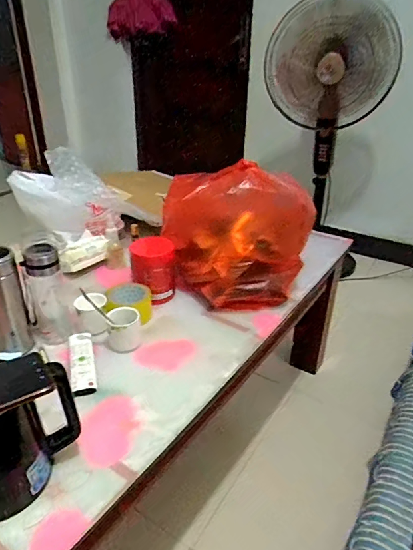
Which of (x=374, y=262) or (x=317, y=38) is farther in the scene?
(x=374, y=262)

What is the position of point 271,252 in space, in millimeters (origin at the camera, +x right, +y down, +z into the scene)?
(153, -52, 968)

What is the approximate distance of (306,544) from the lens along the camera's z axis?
49.07 inches

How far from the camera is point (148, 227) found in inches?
46.02

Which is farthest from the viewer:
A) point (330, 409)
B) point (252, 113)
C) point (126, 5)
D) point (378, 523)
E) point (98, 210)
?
point (126, 5)

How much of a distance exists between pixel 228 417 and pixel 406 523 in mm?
806

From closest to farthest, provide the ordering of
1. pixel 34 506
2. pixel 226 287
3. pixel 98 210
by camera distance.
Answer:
pixel 34 506
pixel 226 287
pixel 98 210

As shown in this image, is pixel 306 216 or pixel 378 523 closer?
pixel 378 523

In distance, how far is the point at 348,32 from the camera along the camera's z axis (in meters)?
1.593

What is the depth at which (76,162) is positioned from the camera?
121.8 centimetres

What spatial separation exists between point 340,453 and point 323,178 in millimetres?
1234

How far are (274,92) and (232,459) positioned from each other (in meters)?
1.464

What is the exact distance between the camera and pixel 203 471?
1296 mm

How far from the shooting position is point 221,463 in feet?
4.328

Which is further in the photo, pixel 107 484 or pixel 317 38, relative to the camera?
pixel 317 38

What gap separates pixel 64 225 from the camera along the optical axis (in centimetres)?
108.1

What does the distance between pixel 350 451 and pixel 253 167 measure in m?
1.009

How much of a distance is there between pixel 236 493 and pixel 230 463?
8.7 cm

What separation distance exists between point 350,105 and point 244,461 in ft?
4.944

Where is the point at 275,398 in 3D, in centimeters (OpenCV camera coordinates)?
(23.3, 41.7, 138.9)

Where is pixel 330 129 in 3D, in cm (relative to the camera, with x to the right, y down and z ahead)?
(54.7, -64.1, 181.3)

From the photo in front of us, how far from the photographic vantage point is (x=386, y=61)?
4.955 ft

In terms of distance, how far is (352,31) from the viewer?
1568 millimetres
